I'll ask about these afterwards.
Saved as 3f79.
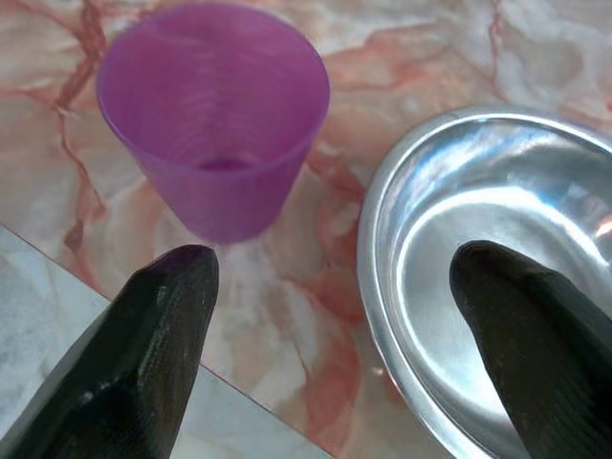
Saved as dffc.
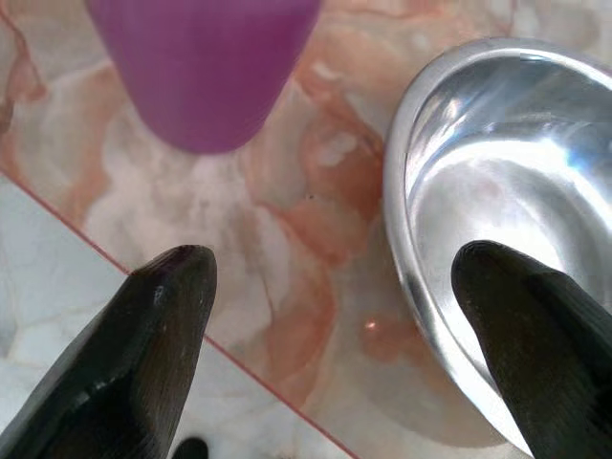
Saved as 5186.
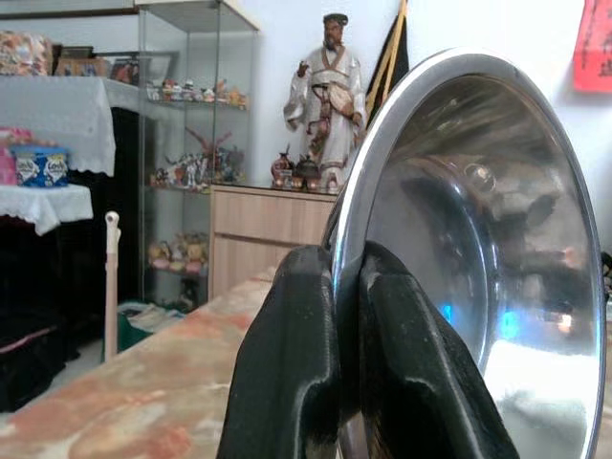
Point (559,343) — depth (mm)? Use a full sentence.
From the lens, point (559,343) is about 178 millimeters away.

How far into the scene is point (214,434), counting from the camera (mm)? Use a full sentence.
The distance between the lens and point (214,434) is 361 millimeters.

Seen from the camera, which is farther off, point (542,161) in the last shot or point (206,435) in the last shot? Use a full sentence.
Of point (542,161) in the last shot and point (206,435) in the last shot, the one farther from the camera is point (206,435) in the last shot.

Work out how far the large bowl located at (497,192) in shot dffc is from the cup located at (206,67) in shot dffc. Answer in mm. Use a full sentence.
The vector from the large bowl located at (497,192) in shot dffc to the cup located at (206,67) in shot dffc has a length of 144 millimeters.

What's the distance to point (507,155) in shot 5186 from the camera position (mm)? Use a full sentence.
The z-distance from the camera to point (507,155) in shot 5186 is 161 millimeters.

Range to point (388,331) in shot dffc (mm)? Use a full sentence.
From where the picture was taken, point (388,331) in shot dffc is about 150 millimeters away.

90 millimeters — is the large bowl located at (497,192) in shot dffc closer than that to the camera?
No.

